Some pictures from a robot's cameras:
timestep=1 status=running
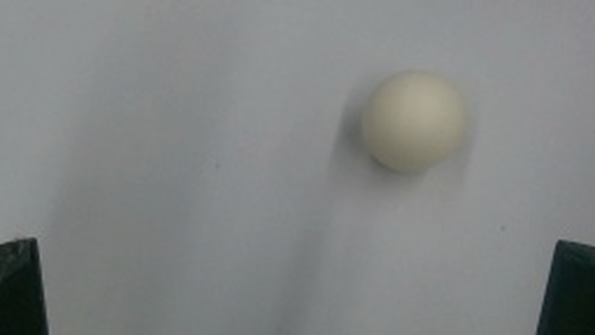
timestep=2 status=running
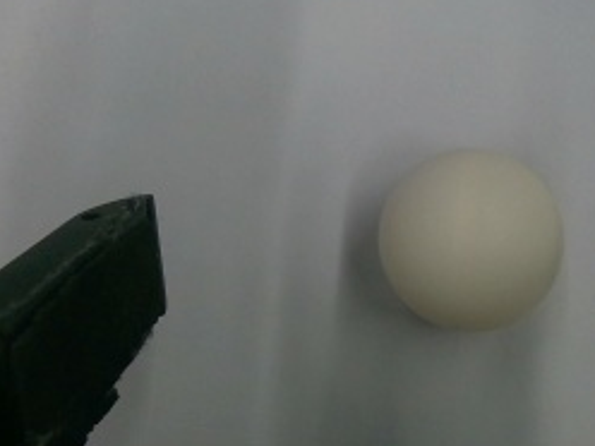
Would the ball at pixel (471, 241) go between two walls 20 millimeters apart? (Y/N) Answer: N.
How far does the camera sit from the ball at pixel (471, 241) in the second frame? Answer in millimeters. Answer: 102
